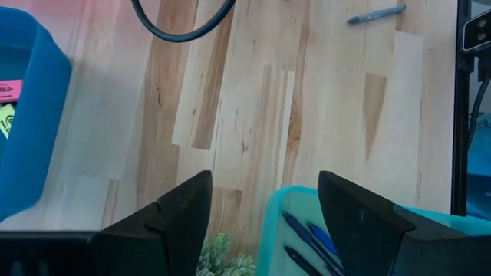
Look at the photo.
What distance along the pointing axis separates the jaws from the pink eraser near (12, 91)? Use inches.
Approximately 6.1 in.
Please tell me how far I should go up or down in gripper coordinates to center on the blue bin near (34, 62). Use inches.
Move the gripper 1.8 in up.
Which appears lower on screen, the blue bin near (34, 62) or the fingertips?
The fingertips are lower in the picture.
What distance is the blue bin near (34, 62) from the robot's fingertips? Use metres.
About 0.232 m from the blue bin near (34, 62).
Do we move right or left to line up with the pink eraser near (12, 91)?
Left, judging by the image.
